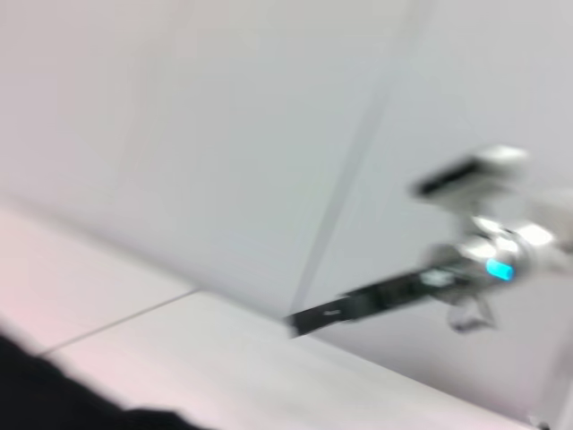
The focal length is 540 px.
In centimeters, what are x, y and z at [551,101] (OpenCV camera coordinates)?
(37.0, -15.9, 75.3)

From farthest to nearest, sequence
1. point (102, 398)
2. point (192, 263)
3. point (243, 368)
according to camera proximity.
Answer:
point (192, 263), point (243, 368), point (102, 398)

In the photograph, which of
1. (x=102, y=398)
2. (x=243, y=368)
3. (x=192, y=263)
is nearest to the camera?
(x=102, y=398)

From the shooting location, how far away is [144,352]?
0.628 meters

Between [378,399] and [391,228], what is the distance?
25.6 cm

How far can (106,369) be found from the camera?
1.858 ft

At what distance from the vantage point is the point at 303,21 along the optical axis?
83.4cm

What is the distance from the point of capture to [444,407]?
2.403 feet

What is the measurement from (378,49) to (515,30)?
0.186 meters

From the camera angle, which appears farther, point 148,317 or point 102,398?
point 148,317

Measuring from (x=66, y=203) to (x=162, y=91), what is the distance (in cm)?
26.3

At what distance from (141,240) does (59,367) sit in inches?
16.81

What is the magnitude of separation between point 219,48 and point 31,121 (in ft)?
1.197

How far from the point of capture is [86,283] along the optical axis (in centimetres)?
77.0

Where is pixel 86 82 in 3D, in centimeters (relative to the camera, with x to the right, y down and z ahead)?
(-32.8, -22.9, 93.1)

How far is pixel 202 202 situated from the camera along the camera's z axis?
35.54 inches

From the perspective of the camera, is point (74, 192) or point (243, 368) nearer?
point (243, 368)

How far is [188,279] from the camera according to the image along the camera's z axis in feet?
3.015

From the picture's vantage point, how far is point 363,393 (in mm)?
696

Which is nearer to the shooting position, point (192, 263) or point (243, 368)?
point (243, 368)

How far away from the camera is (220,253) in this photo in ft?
2.963

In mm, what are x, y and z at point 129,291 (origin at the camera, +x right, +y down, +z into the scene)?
(-218, 107, 792)

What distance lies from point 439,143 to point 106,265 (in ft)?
1.783
